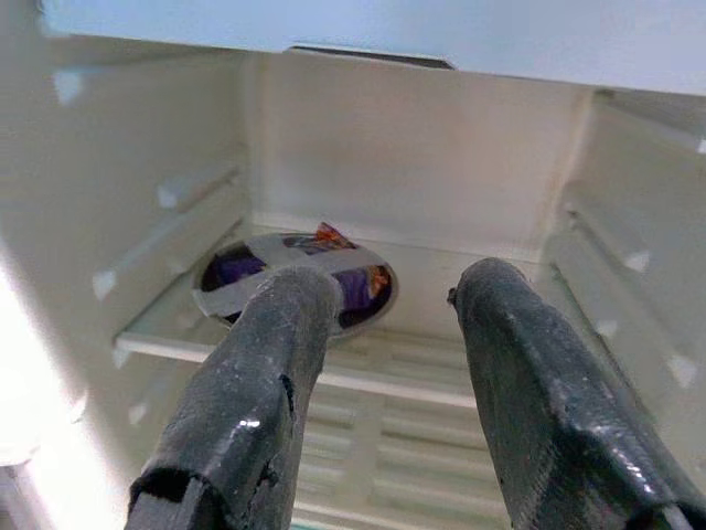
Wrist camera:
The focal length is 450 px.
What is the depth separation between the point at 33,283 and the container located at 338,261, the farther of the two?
Close to 14.0 cm.
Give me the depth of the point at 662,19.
Depth: 15.6 cm.
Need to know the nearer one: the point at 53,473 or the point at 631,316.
The nearer one is the point at 53,473.
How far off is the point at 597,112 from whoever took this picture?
I'd estimate 40.6 cm.
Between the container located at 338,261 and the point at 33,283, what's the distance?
Close to 20.7 cm.
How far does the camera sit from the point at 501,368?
7.4 cm from the camera.
